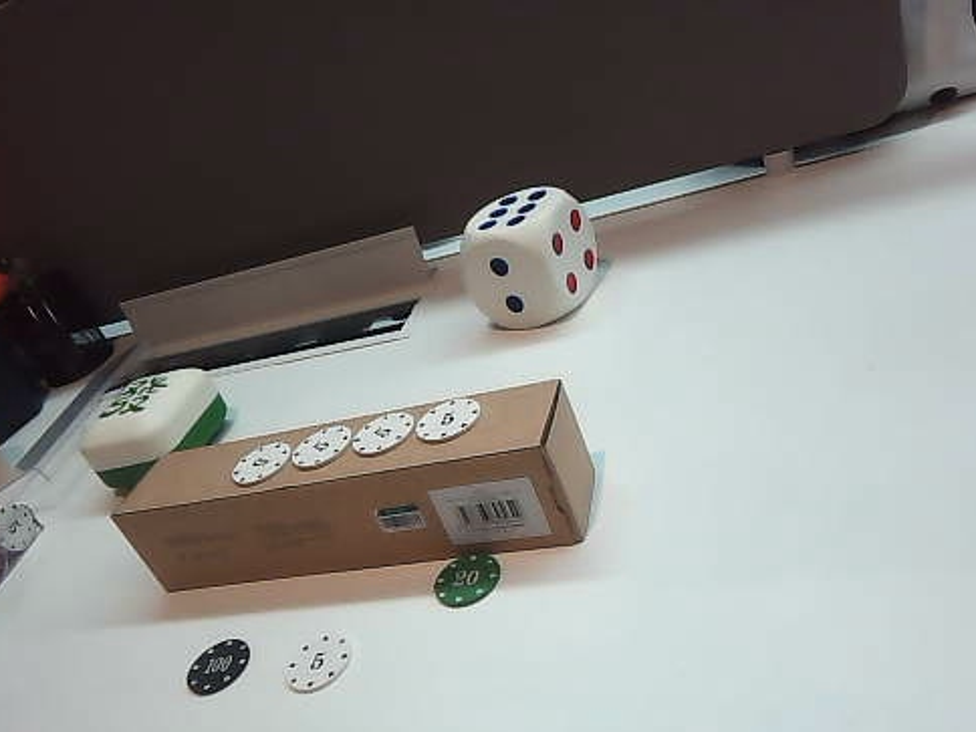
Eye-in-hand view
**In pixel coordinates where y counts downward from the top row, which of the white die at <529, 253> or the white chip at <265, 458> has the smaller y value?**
The white die

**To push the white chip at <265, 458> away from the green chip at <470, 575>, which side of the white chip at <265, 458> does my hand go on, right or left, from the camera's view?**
Right

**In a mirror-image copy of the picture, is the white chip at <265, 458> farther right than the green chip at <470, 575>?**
Yes

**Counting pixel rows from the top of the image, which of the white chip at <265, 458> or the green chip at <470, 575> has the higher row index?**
The green chip

